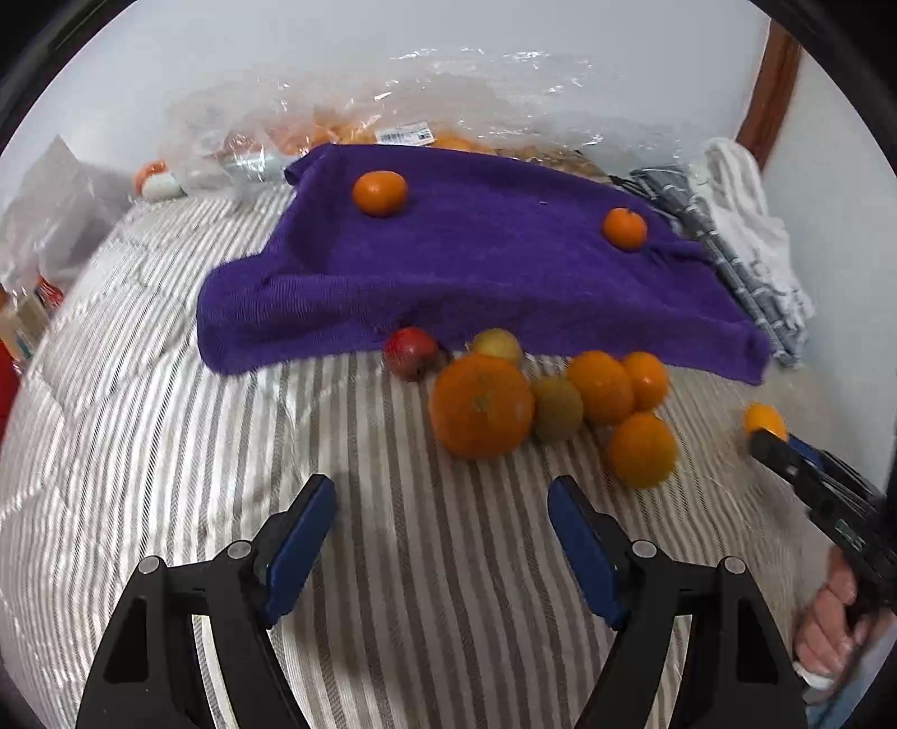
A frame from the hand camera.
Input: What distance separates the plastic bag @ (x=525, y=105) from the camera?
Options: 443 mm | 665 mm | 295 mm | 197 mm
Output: 295 mm
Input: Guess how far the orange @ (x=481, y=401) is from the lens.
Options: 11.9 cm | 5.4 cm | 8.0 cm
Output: 11.9 cm
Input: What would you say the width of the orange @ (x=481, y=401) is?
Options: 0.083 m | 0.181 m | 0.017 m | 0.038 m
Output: 0.038 m
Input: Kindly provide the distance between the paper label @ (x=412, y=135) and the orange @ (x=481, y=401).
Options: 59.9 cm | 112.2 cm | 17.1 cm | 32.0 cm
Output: 32.0 cm
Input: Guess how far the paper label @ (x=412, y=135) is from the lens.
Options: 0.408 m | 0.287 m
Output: 0.287 m
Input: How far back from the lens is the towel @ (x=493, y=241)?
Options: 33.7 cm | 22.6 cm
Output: 22.6 cm
